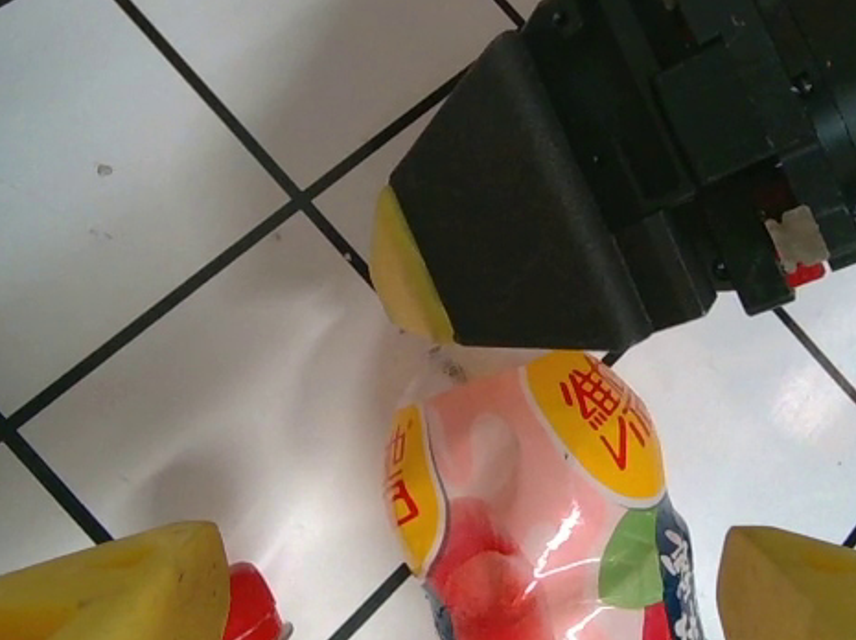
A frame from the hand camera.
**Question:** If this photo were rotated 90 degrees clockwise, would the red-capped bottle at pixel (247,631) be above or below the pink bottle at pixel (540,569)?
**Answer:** above

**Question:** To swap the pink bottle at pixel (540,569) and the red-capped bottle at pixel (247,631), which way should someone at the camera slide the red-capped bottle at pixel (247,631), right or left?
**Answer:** right

